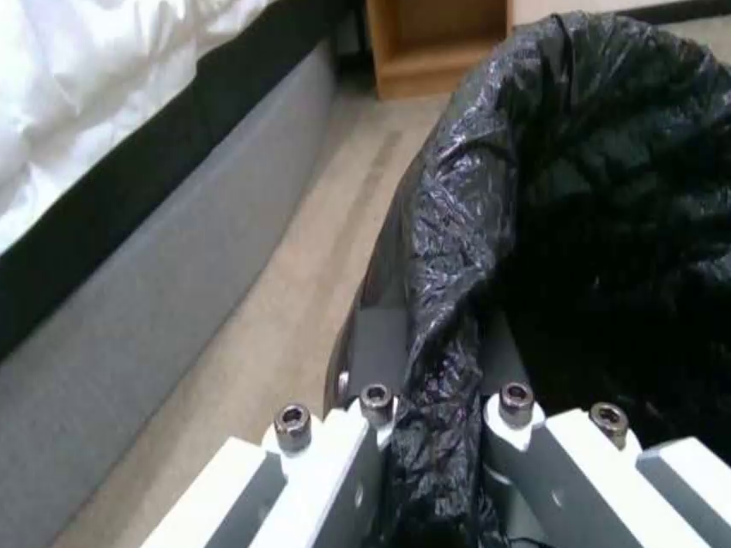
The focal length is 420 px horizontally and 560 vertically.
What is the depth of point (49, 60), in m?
0.395
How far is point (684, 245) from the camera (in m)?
0.184
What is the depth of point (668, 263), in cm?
19.0
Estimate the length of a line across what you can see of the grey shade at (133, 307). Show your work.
Real size ≈ 18.4 cm
Edge pixels: (93, 274), (194, 359)
Apparent size = sqrt((194 - 93)^2 + (359 - 274)^2) = 132 px
